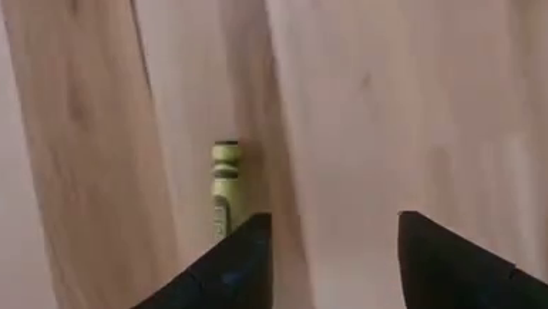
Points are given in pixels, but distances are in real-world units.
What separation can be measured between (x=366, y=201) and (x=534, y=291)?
0.322 feet

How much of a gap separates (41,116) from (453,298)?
14.0cm

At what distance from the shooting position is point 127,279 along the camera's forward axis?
0.16 meters

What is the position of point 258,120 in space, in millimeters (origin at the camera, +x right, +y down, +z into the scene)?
(-5, -12, 160)

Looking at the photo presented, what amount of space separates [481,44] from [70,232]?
0.519ft

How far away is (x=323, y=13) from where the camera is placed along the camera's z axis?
0.16 meters

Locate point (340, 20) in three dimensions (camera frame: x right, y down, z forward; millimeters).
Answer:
(24, -47, 160)

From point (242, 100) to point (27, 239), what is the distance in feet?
0.28

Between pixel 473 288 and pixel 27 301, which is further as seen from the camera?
pixel 27 301

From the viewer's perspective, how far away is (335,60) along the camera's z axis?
160mm

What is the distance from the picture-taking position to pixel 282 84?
0.16 metres

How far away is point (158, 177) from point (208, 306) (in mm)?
102

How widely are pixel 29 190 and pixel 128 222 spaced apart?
35mm

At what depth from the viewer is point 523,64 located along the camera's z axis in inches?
6.42

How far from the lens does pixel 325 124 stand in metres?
0.16

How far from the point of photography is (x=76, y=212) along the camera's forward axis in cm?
15.9

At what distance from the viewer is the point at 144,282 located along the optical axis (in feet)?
0.53

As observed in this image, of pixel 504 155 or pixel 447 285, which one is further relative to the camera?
pixel 504 155

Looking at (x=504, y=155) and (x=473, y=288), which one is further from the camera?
(x=504, y=155)

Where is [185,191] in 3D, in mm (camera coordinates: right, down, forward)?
(-30, 13, 160)

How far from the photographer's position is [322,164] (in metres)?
0.16
